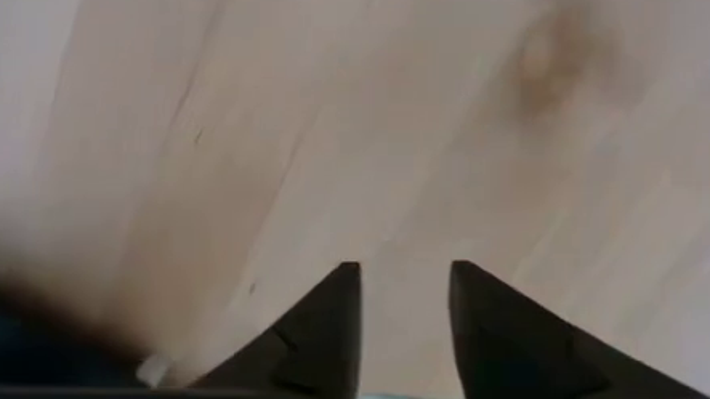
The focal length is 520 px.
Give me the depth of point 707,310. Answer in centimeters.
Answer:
20.2
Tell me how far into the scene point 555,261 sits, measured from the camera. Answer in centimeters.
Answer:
19.9
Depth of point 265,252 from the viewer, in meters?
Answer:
0.204
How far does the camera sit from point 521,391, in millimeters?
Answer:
68
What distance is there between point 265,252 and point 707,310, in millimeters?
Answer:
173
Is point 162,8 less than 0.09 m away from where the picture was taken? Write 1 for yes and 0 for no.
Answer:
0
